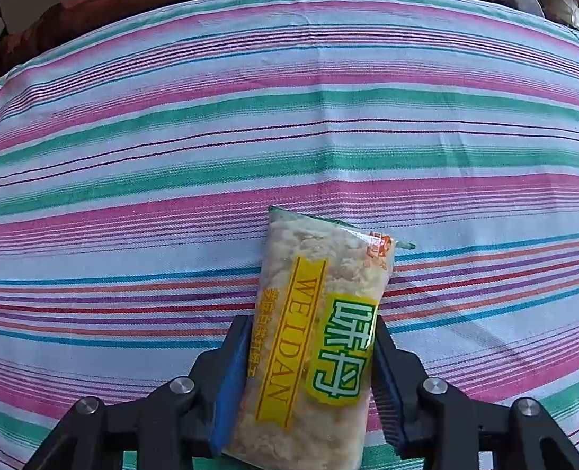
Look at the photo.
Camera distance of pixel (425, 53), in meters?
Its depth is about 0.208 meters.
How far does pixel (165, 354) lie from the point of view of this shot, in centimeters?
Close to 14.0 centimeters.
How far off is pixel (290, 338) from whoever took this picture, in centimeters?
10.6 centimeters or so.
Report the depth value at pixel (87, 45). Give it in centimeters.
Pixel (87, 45) sits about 25.0 centimeters away.
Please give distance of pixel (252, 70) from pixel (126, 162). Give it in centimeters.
Roughly 10.6 centimeters.
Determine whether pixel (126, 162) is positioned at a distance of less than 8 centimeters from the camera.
No
